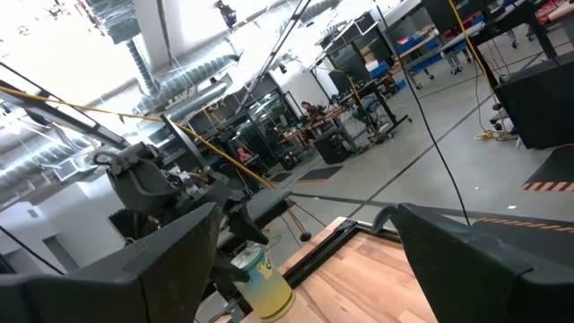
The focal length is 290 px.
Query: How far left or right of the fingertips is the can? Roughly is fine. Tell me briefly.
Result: Looks like 36mm to the left.
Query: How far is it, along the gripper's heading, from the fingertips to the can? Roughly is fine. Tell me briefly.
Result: Looks like 238mm.
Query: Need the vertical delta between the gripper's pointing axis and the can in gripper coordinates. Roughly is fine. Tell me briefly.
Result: Offset is 272mm down.
